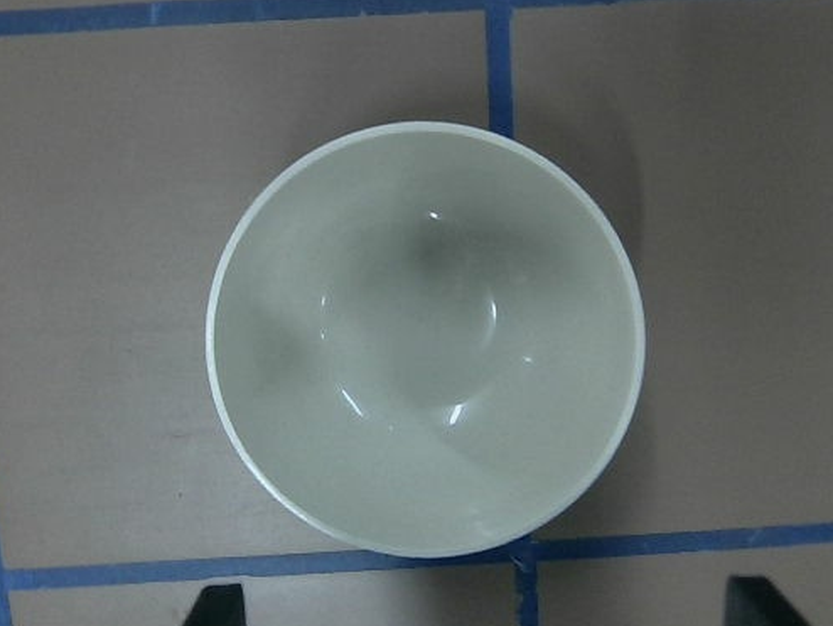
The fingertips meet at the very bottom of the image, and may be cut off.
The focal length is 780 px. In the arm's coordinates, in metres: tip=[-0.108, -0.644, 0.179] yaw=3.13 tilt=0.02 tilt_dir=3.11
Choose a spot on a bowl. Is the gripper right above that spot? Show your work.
Bowl: at (425, 339)
Where the gripper would land: (444, 400)
Error right in the picture ≈ -0.007 m
Error up in the picture ≈ 0.027 m
Picture right, in the arm's axes = (cos(yaw), sin(yaw)) = (cos(3.13), sin(3.13)) = (-1.000, 0.012)
Picture up, in the arm's axes = (-sin(yaw), cos(yaw)) = (-0.012, -1.000)
Move = error right × picture right + error up × picture up = -0.007 × (-1.000, 0.012) + 0.027 × (-0.012, -1.000) = (0.007, -0.027) m
Goal = tip + move = (-0.108, -0.644) + (0.007, -0.027) = (-0.101, -0.671) m
Distance to move = √(0.007² + (-0.027)²) = 0.028 m
Lined up (within 0.02 m)? 0.028 ≥ 0.02, so no
